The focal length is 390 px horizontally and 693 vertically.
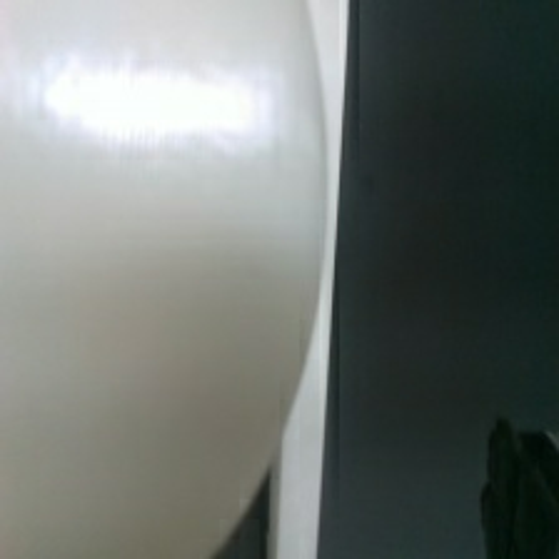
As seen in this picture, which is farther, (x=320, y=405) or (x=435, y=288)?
(x=435, y=288)

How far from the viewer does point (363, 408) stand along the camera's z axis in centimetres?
21.9

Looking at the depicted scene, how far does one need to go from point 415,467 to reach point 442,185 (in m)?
0.094

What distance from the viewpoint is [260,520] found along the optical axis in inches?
8.67

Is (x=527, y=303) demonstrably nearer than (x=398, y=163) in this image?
No

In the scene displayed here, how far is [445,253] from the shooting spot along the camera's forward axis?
21.1cm

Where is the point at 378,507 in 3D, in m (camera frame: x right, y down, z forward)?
(0.055, 0.077, 0.232)

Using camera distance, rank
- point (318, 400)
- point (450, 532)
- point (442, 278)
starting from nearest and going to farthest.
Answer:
point (318, 400) → point (442, 278) → point (450, 532)

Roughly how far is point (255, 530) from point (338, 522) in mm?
48

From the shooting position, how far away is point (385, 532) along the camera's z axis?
23.6 cm

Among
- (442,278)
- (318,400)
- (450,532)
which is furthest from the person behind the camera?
(450,532)

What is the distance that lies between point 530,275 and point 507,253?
0.018m

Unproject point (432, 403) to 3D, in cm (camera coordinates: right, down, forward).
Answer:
(8.5, 4.1, 22.6)

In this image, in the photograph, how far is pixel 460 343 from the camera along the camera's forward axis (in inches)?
8.73

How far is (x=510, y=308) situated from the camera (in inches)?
8.80

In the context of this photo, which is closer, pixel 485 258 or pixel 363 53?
pixel 363 53

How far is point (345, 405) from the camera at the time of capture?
0.217 meters

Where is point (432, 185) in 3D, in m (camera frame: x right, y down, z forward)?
(0.077, -0.026, 0.203)

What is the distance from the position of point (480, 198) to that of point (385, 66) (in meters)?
0.068

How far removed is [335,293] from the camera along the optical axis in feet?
0.669

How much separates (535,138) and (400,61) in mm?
81

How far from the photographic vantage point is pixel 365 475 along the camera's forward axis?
0.744ft

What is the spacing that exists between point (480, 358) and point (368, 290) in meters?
0.074
